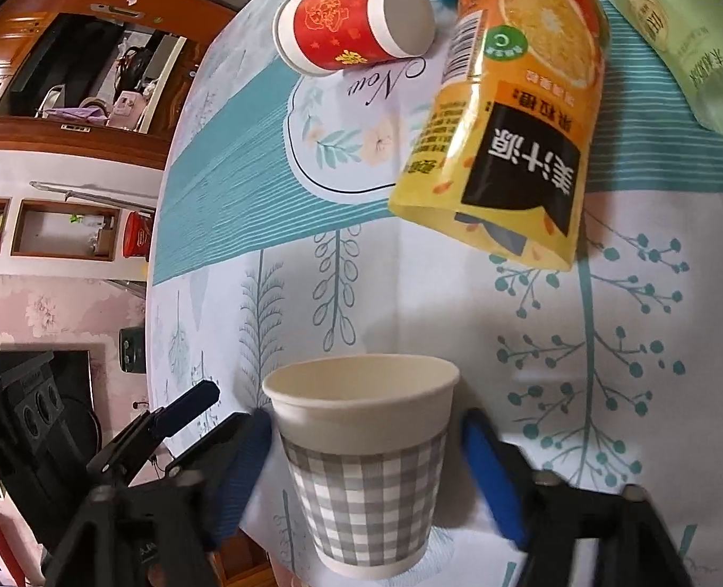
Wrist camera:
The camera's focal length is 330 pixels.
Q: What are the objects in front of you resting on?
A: A table covered with a plant-patterned cloth
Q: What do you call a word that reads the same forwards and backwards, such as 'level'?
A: It is called a palindrome.
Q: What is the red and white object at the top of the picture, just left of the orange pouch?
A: It is a paper cup with a red band and gold designs.
Q: Does the checkered cup @ (367,471) appear closer to the camera than the spot at pixel (462,550) in this picture?
A: yes
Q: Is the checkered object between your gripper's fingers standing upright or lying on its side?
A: Standing upright
